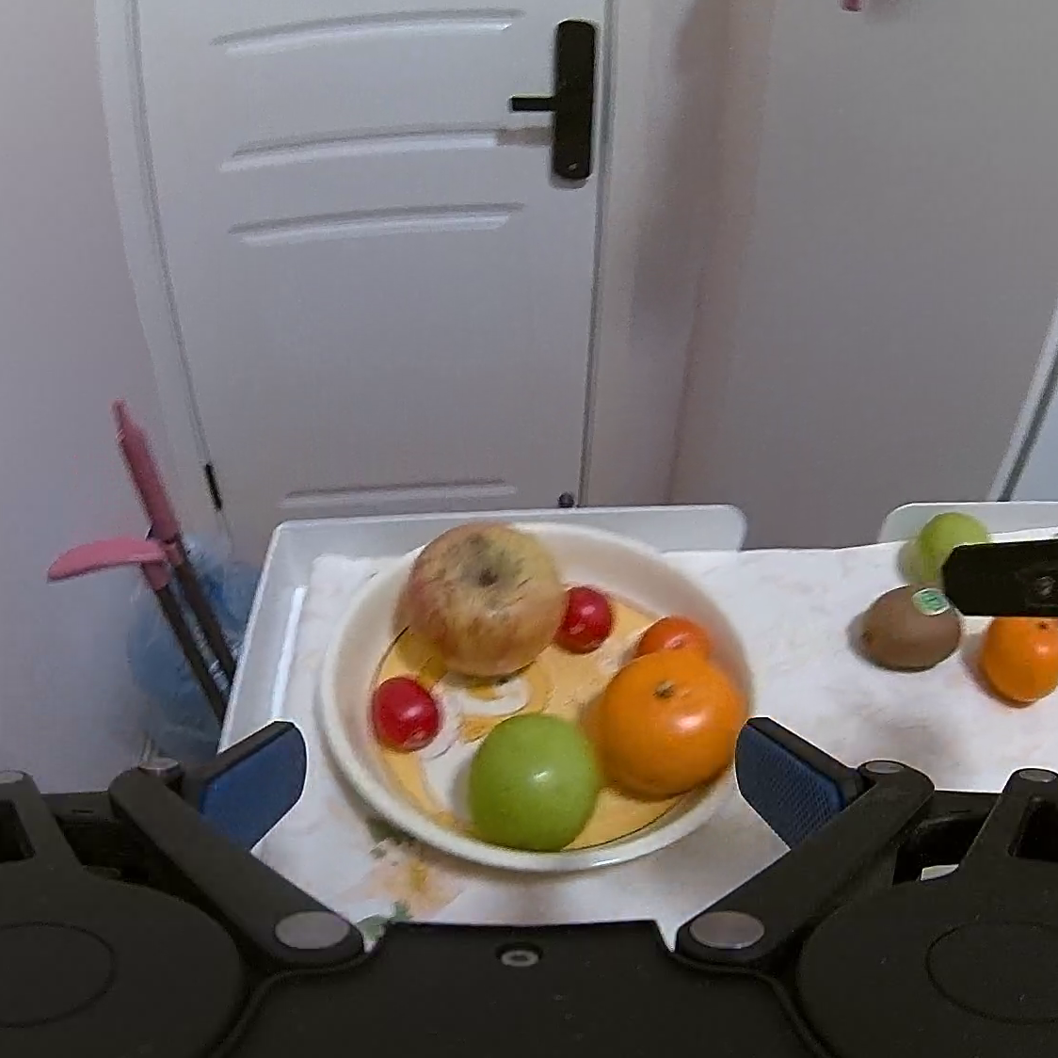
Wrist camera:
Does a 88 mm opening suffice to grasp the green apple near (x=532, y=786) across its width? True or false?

true

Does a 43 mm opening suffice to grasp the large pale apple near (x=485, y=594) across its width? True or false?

false

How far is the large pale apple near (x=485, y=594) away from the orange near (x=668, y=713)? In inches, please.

Roughly 3.7 in.

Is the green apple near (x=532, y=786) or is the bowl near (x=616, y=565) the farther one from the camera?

The bowl is farther.

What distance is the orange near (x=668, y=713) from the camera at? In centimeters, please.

Maybe 26.9 cm.

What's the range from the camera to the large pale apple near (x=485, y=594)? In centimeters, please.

30.6 cm.

